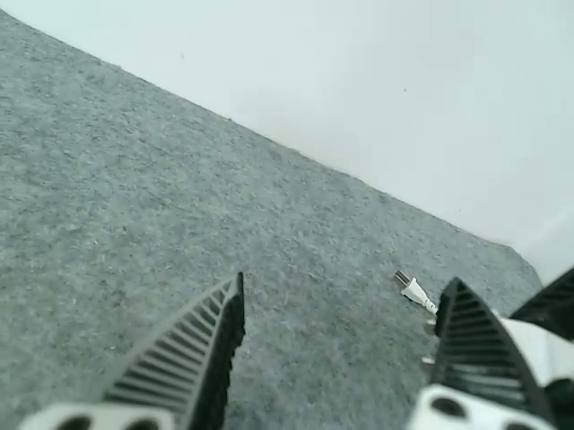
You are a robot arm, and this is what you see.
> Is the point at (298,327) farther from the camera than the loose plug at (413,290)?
No.
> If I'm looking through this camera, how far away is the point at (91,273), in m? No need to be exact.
Roughly 0.23 meters.
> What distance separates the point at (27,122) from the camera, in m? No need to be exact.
Roughly 0.28 meters.
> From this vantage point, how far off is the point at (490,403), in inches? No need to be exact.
Roughly 3 inches.
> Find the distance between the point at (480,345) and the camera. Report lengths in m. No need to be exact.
Roughly 0.09 meters.
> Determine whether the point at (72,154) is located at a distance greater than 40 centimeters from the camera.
No.
